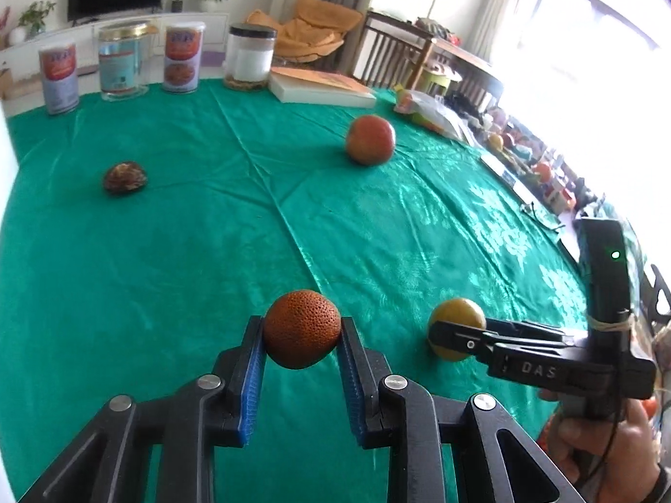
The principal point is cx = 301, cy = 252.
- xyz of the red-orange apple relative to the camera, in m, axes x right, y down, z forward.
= (0.086, -0.131, 0.340)
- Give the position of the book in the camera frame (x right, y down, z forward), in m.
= (0.039, -0.295, 0.488)
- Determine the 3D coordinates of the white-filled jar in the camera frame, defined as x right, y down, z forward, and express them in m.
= (-0.080, -0.323, 0.423)
